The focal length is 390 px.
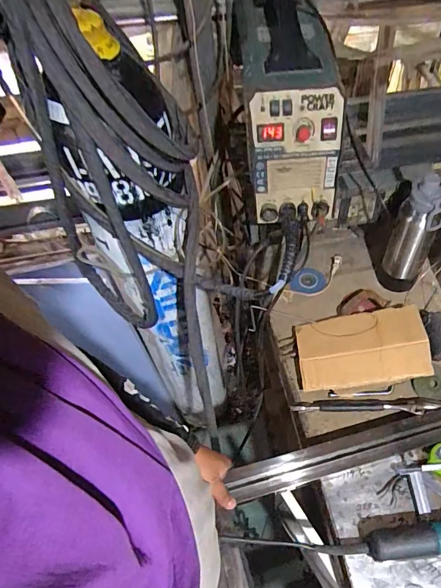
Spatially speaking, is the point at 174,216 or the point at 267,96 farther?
the point at 174,216

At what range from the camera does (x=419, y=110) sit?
1657mm

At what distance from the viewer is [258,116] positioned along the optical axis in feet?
2.313

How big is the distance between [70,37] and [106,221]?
0.261m

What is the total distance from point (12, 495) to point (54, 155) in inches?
27.04

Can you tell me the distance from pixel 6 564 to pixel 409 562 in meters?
0.616

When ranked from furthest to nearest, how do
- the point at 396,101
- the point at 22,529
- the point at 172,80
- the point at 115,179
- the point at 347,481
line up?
the point at 396,101
the point at 172,80
the point at 115,179
the point at 347,481
the point at 22,529

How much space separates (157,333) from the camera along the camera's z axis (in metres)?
1.099

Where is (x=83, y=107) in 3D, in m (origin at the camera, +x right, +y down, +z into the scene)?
(-0.189, -0.254, 0.712)

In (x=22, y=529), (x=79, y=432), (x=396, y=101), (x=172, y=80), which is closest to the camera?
(x=22, y=529)

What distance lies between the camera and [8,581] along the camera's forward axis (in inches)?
7.31

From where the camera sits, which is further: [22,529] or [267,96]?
[267,96]

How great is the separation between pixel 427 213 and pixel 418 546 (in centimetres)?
60.6

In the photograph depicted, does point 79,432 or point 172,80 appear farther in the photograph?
point 172,80

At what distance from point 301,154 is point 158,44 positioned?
1.249ft

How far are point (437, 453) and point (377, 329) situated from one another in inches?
10.93

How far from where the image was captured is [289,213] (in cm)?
80.7

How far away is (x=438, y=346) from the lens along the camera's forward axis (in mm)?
736

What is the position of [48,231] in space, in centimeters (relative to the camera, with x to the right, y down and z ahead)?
(-52.4, -16.1, 145.6)

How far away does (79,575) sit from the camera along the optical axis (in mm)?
200

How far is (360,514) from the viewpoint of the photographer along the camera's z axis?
1.949 feet

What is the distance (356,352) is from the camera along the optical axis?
0.766m

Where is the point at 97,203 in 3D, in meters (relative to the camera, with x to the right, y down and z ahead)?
(-0.207, -0.140, 0.814)
